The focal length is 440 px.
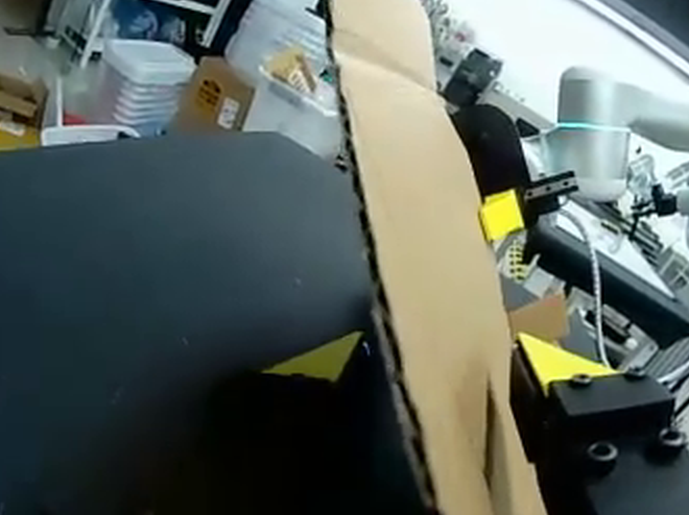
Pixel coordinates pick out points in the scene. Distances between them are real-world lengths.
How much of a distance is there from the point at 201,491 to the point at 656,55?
18.246 ft

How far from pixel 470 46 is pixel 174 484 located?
503.8 centimetres

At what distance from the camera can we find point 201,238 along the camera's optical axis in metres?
0.414

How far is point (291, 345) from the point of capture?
1.165 ft

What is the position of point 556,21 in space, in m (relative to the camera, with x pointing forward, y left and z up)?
(4.005, -2.315, 2.635)

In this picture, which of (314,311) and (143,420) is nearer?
(143,420)

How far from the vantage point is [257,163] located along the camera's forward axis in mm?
624

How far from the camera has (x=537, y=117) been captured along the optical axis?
434.2cm

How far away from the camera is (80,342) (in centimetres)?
25.0

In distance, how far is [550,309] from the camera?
0.888ft

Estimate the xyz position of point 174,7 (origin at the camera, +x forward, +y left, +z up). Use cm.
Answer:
(276.3, 138.8, 176.4)

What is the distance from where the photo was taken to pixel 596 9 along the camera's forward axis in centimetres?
377.7

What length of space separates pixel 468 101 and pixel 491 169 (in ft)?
14.213

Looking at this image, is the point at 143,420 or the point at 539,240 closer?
the point at 143,420

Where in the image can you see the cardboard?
[401,169]

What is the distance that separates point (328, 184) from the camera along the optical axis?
2.287 ft

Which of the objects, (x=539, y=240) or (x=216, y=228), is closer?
(x=216, y=228)

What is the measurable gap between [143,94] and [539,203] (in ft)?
5.870
